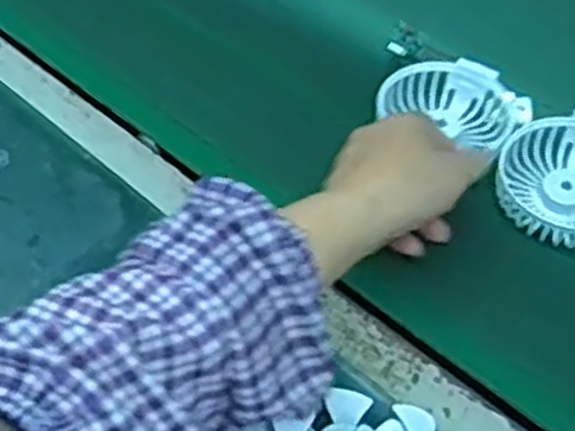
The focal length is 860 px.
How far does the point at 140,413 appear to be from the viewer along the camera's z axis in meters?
0.337

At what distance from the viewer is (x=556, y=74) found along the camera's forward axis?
73.3 cm

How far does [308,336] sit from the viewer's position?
40.7 centimetres

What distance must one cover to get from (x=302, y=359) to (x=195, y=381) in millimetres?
64

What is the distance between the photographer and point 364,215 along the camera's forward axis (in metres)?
0.460

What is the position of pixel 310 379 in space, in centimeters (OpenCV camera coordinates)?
(1.0, 7.7, 41.1)

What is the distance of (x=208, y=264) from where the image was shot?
38.3 centimetres

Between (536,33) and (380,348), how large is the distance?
1.147ft

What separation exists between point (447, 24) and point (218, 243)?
45.1 cm

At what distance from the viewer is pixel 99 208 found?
1.899 ft

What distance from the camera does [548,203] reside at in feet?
1.963

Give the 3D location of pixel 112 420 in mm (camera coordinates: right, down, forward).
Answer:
(-64, 76, 313)

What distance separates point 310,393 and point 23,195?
0.279 meters

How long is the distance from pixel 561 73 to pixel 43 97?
41.5 cm

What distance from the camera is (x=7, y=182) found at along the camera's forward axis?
590 mm

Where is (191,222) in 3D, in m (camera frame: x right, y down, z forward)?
(-0.044, 0.003, 0.397)

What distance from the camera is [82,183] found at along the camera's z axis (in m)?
0.589
